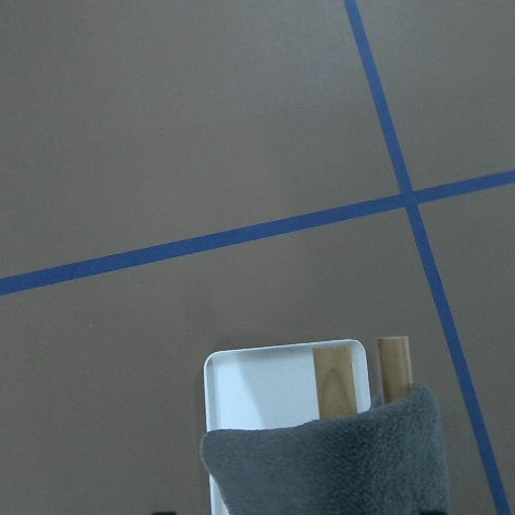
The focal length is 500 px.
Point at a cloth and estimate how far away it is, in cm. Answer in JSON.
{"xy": [376, 461], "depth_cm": 16.9}
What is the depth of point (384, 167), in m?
0.36
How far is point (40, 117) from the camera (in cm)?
31.2
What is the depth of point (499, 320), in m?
0.36
